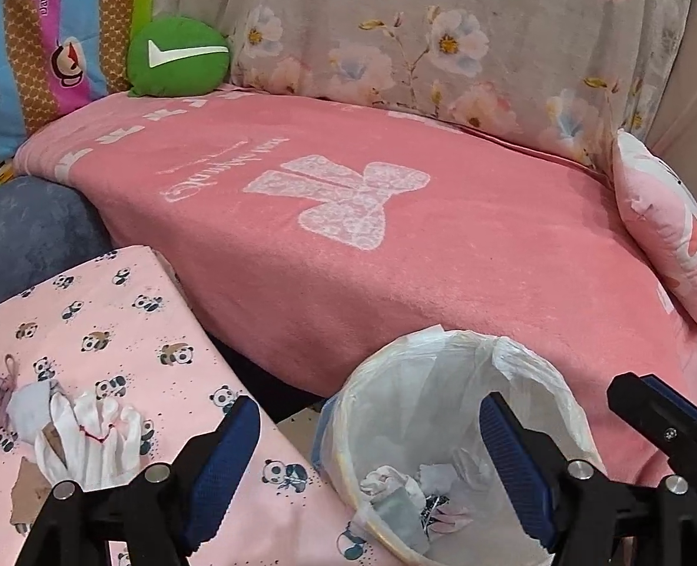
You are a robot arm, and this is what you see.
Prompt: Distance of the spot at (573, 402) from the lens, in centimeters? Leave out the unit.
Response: 28.7

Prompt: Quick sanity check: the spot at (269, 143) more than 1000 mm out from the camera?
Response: no

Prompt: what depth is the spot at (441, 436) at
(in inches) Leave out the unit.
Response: 16.8

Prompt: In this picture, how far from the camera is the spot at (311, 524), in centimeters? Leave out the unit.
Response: 21.4

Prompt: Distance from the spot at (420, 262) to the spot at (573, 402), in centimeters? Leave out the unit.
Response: 22.4

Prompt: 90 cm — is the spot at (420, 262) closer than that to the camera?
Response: yes

